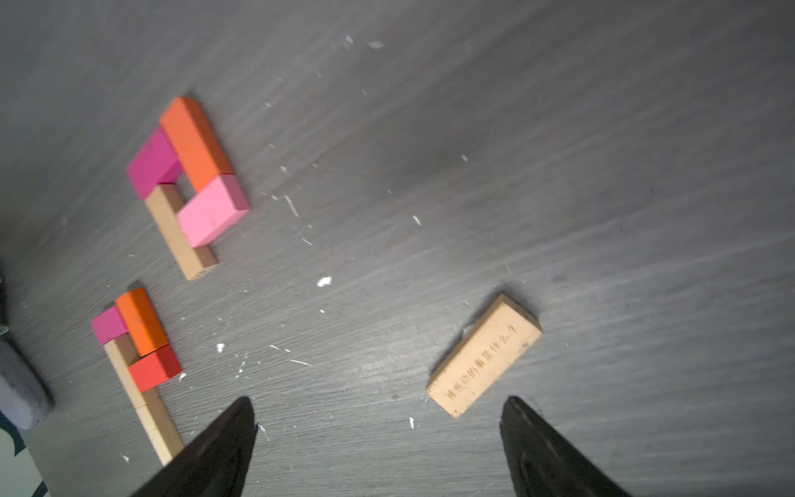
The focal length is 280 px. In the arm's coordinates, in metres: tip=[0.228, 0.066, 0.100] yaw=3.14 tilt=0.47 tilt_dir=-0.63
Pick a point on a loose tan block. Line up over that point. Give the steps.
Loose tan block: at (484, 355)
Where the gripper would land: (440, 307)
Gap right in the image ≈ 0.028 m
Gap up in the image ≈ -0.018 m
Image right, in the arm's axes = (cos(yaw), sin(yaw)) = (cos(3.14), sin(3.14)) = (-1.000, 0.002)
Image up, in the arm's axes = (-sin(yaw), cos(yaw)) = (-0.002, -1.000)
Move = gap right × image right + gap up × image up = 0.028 × (-1.000, 0.002) + (-0.018) × (-0.002, -1.000) = (-0.028, 0.018) m
Target = tip + move = (0.228, 0.066) + (-0.028, 0.018) = (0.200, 0.084) m
Length of the move = √((-0.028)² + 0.018²) = 0.033 m
Lined up to begin with (within 0.02 m)? 0.033 ≥ 0.02, so no
